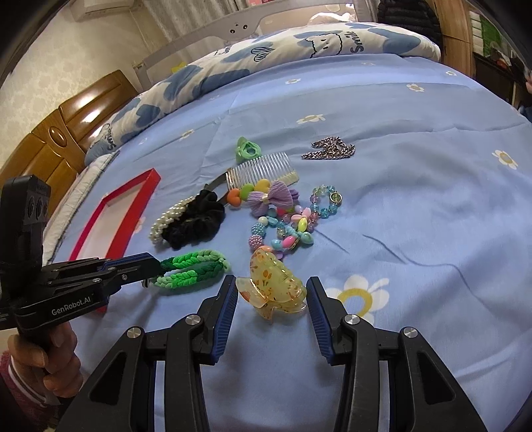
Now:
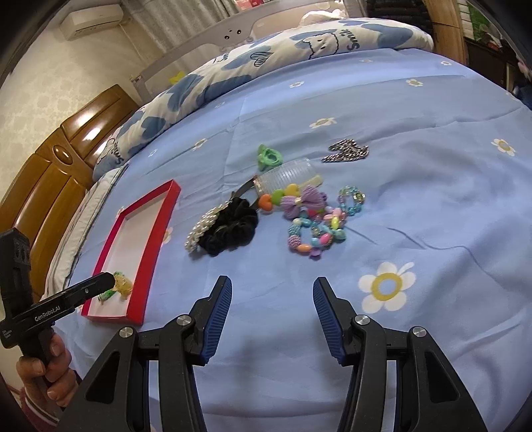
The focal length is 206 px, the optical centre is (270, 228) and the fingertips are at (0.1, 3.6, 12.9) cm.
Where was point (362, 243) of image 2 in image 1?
[331, 250]
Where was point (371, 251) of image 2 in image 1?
[340, 261]
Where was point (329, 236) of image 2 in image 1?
[294, 239]
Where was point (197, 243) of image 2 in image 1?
[160, 235]
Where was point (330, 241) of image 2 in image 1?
[294, 244]
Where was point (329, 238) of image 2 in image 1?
[293, 241]
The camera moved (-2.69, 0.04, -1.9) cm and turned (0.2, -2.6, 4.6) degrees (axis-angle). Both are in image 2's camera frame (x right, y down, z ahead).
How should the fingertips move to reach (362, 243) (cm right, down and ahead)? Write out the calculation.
In image 1: (331, 250)
Lens distortion: too large to triangulate
Depth by eye ≈ 17.1 cm
Right of the camera ≈ 8.2 cm
Down from the camera ≈ 1.3 cm
From the fingertips = (right, down, depth) − fingertips = (8.2, 1.3, 17.1) − (0.1, 3.6, 12.9) = (8.1, -2.3, 4.2) cm
Between the fingers? no
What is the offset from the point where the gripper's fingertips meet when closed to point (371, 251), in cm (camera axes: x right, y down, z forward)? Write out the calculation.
In image 1: (340, 261)
Lens distortion: too large to triangulate
Depth by eye ≈ 16.2 cm
Right of the camera ≈ 8.7 cm
Down from the camera ≈ 2.0 cm
From the fingertips = (right, down, depth) − fingertips = (8.7, 2.0, 16.2) − (0.1, 3.6, 12.9) = (8.6, -1.6, 3.3) cm
Between the fingers? no
